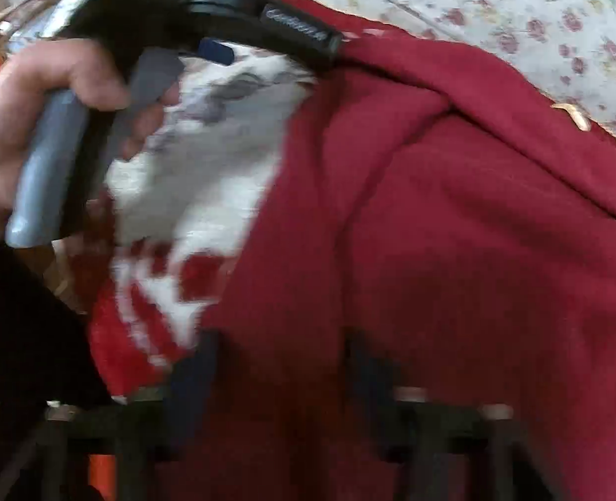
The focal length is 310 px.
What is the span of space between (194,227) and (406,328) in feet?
0.425

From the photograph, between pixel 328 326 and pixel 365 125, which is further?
pixel 365 125

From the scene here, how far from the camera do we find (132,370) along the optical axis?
0.452 ft

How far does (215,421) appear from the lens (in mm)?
99

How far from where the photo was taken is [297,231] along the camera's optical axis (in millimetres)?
140

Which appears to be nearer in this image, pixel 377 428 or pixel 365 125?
pixel 377 428

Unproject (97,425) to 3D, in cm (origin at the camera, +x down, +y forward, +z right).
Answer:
(4.7, 5.6, -5.4)

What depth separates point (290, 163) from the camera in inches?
6.17

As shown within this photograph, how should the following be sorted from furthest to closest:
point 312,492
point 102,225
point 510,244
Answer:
point 102,225 → point 510,244 → point 312,492

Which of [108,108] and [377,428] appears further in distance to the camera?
[108,108]

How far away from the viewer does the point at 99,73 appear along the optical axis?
88 millimetres

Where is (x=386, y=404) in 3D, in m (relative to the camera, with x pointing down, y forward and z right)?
(0.042, 0.074, 0.023)

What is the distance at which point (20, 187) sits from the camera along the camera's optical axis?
0.277 ft

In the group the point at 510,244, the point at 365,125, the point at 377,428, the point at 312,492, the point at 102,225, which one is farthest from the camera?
the point at 102,225

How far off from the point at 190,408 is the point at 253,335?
45 millimetres

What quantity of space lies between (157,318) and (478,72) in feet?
0.925

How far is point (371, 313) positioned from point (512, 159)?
0.142 m

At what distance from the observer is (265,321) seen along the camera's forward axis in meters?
0.117

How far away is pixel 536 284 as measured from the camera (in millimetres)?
119

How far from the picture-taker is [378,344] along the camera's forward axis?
121 millimetres

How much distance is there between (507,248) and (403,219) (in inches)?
2.25

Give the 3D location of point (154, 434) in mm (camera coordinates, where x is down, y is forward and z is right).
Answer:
(46, 59, -37)

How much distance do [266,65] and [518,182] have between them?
9.42 inches
